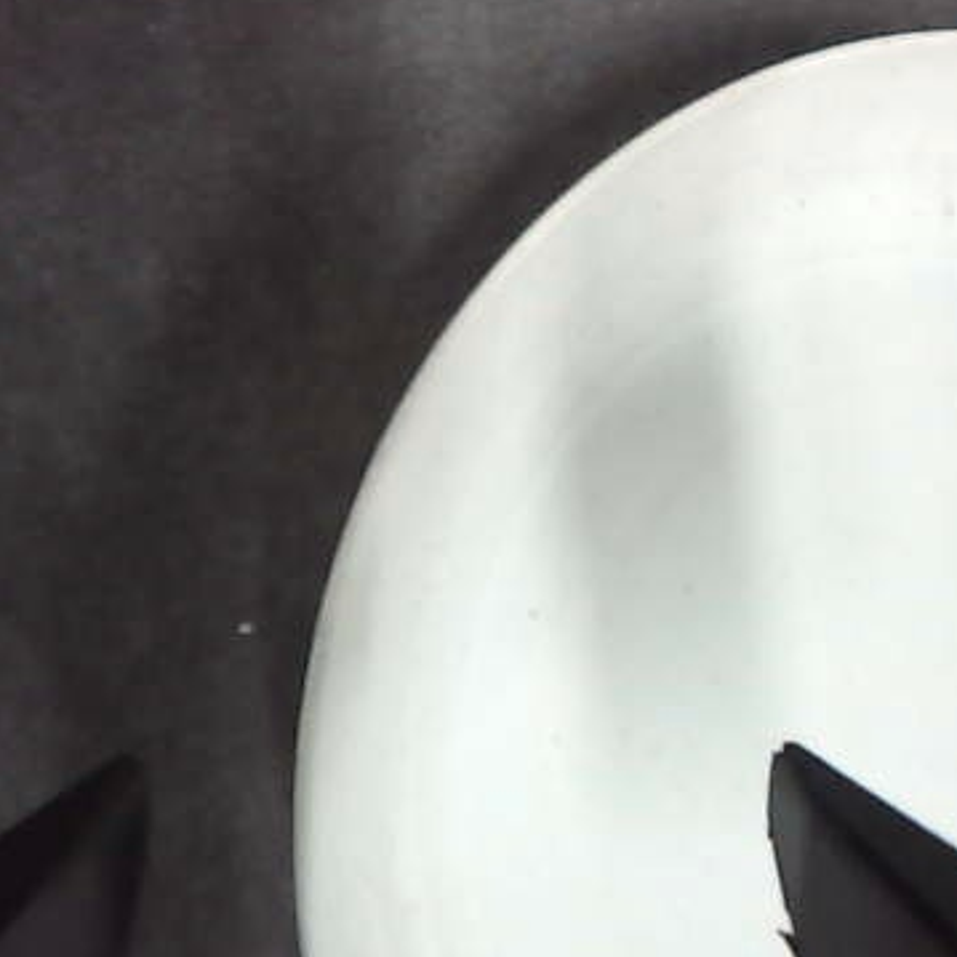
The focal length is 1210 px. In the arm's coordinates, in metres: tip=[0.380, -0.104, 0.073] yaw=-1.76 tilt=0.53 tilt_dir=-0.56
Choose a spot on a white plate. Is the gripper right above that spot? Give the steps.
White plate: pixel (859, 433)
Where the gripper would land: (414, 758)
Gap right in the picture ~ 0.074 m
Gap up in the picture ~ 0.048 m
Picture right, in the arm's axes = (cos(yaw), sin(yaw)) = (cos(-1.76), sin(-1.76)) = (-0.188, -0.982)
Picture up, in the arm's axes = (-sin(yaw), cos(yaw)) = (0.982, -0.188)
Move = gap right * picture right + gap up * picture up = 0.074 * (-0.188, -0.982) + 0.048 * (0.982, -0.188) = (0.033, -0.082) m
New position = tip + move = (0.380, -0.104) + (0.033, -0.082) = (0.413, -0.186) m
Length of the move = sqrt(0.033**2 + (-0.082)**2) = 0.088 m
Lined up (within 0.02 m)? 0.088 >= 0.02, so no
